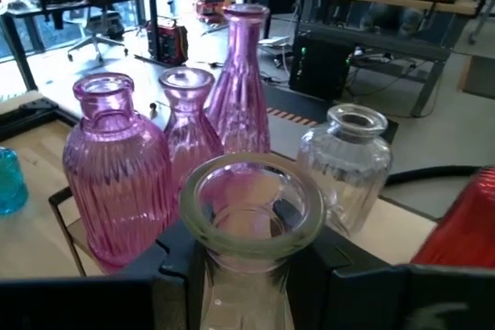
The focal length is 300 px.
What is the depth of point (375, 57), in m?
2.828
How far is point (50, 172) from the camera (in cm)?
51.4
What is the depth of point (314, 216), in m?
0.075
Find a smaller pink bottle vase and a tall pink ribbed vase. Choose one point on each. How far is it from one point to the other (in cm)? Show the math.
Smaller pink bottle vase: at (186, 82), depth ≈ 19.1 cm
Tall pink ribbed vase: at (117, 165), depth ≈ 15.3 cm
Offset across the image ≈ 6.2 cm
Depth offset = 19.1 - 15.3 = 3.8 cm
Straight-line distance = √(offset across the image² + depth offset²) = √(6.2² + 3.8²) = 7.3 cm
